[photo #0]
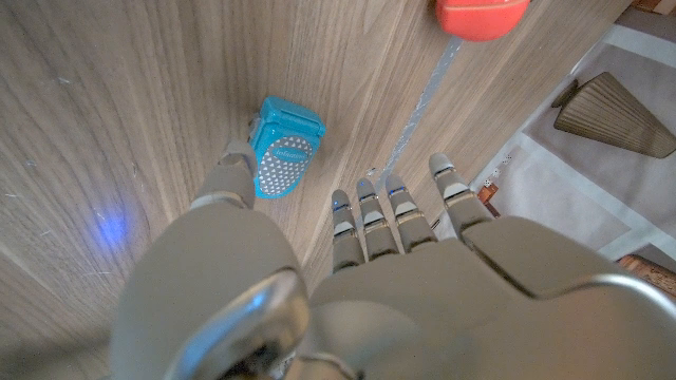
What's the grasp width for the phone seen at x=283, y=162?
4.9 cm
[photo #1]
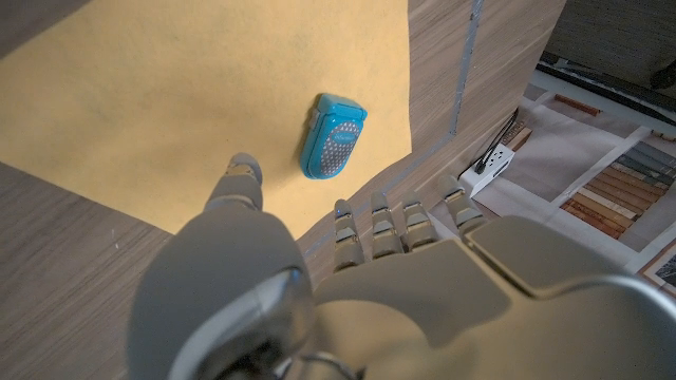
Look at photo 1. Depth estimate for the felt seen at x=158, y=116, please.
16.9 cm
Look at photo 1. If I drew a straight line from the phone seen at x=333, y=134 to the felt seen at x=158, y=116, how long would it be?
14.4 cm
